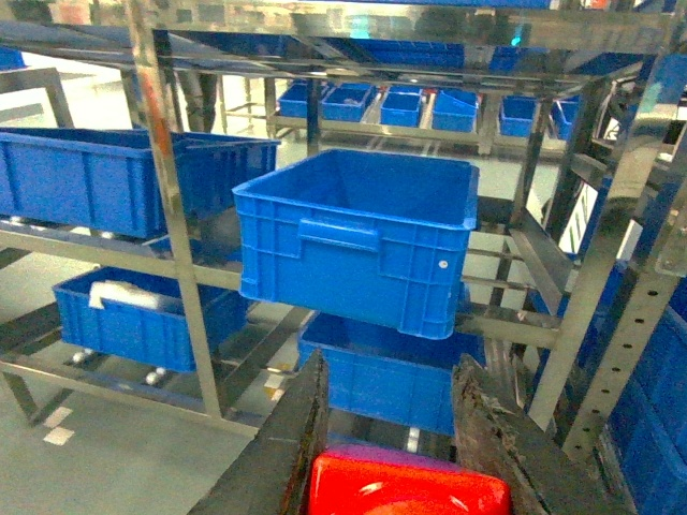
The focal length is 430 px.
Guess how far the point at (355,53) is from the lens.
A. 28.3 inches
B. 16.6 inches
A

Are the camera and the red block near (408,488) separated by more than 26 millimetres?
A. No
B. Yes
B

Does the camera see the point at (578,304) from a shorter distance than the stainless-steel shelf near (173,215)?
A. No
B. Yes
B

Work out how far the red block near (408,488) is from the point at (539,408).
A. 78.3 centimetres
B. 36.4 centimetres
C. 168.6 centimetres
A

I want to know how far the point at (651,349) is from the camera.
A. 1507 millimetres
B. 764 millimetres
B

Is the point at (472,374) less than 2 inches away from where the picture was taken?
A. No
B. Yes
A

